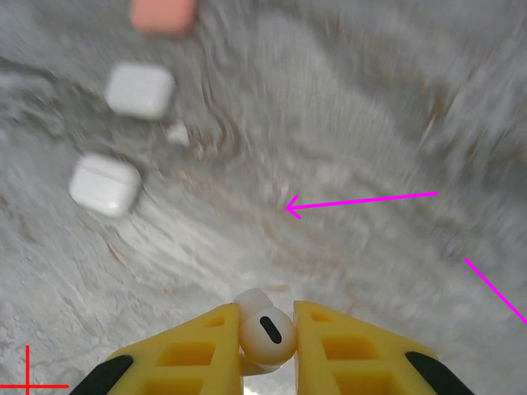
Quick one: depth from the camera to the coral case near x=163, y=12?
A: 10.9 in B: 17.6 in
A
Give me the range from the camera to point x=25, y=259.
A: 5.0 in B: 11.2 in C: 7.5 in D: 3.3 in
B
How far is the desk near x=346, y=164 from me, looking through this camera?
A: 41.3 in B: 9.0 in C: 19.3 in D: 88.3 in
B
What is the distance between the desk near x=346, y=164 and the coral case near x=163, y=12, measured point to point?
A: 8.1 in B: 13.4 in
A
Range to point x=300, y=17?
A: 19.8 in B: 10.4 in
B
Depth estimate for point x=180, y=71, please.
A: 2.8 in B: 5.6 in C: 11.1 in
C
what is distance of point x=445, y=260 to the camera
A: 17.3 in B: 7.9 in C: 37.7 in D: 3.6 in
B
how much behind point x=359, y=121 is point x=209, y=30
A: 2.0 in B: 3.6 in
A
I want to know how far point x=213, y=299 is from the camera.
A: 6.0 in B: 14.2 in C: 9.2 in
C
